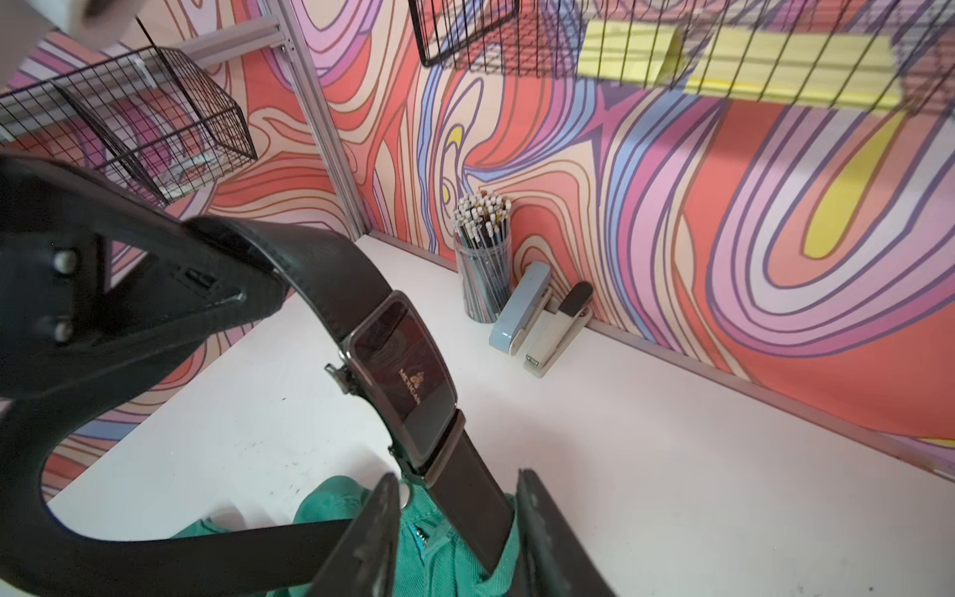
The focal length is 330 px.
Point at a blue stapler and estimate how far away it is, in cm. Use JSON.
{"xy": [519, 316], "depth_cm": 50.4}
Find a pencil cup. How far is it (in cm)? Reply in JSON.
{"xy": [482, 266], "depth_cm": 48.6}
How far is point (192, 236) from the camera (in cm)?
12.8
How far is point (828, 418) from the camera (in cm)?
41.2
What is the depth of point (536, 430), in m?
0.443
